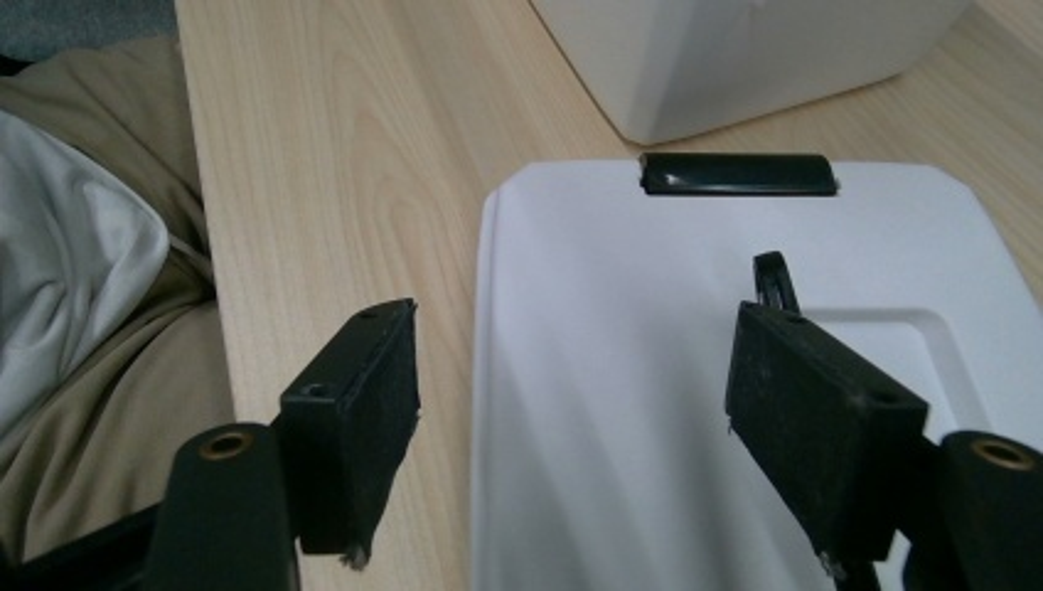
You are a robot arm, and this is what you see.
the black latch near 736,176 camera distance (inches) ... 7
